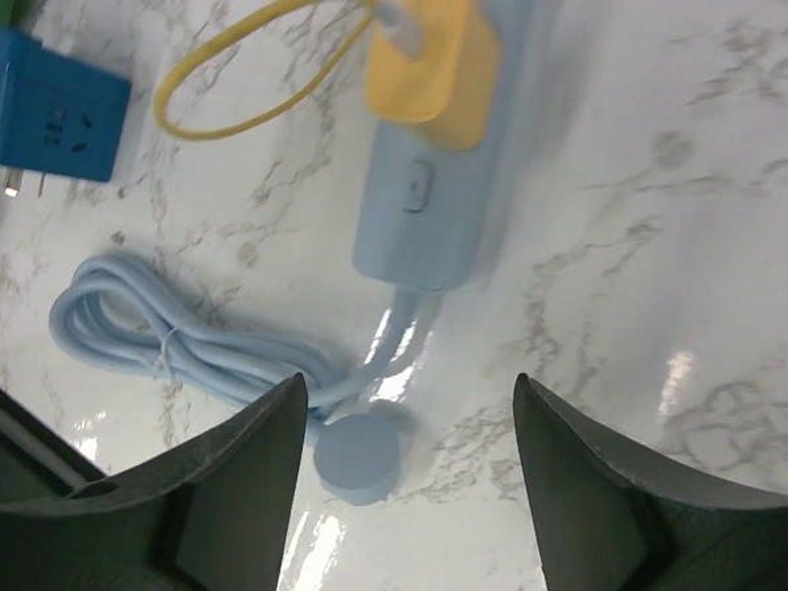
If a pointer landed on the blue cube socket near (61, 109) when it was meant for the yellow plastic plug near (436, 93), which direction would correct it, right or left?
Right.

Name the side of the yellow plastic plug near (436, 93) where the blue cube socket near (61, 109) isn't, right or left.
Right.

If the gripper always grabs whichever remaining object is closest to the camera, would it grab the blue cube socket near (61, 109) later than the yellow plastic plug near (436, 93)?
Yes.

